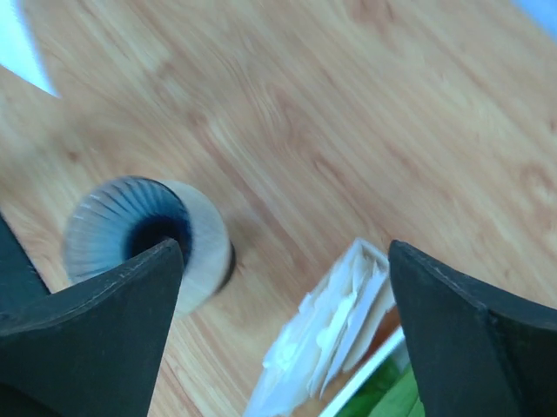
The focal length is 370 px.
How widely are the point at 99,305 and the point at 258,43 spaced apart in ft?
1.601

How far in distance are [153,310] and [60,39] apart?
0.588 meters

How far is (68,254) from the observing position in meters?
0.271

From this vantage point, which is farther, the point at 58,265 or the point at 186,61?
the point at 186,61

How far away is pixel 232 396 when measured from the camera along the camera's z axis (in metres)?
0.424

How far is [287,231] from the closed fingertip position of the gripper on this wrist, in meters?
0.305

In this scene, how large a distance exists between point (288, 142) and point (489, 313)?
1.388 ft

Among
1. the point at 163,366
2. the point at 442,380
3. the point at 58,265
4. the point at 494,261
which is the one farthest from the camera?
the point at 58,265

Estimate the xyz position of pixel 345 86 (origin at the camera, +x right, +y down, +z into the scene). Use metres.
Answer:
(0.088, -0.160, 0.484)

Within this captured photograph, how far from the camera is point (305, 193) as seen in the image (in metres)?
0.461

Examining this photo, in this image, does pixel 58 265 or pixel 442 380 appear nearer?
pixel 442 380

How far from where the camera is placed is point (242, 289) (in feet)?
1.462

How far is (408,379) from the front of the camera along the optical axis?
0.091m

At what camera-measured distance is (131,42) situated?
0.522 meters

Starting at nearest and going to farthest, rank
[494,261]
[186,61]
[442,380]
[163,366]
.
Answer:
[442,380] < [163,366] < [494,261] < [186,61]

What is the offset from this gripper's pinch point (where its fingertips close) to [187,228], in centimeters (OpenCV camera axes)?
(-7.4, -0.1, 16.4)

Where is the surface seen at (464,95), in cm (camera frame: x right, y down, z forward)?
(23.8, -14.4, 46.9)

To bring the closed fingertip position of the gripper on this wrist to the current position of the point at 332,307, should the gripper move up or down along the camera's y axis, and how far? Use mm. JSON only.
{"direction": "down", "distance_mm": 71}

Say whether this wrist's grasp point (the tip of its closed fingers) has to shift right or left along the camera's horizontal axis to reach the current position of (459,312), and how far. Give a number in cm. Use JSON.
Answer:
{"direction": "right", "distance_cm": 4.0}

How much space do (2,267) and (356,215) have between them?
17.48 inches

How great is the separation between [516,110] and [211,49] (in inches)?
16.02

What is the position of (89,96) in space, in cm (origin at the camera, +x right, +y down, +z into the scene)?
(-25.7, -15.2, 51.1)

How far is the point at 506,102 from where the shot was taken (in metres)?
0.463

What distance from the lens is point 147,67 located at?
1.682 ft

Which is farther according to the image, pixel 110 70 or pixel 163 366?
pixel 110 70

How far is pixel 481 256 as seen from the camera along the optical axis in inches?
16.93

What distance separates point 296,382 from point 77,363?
31.3 centimetres
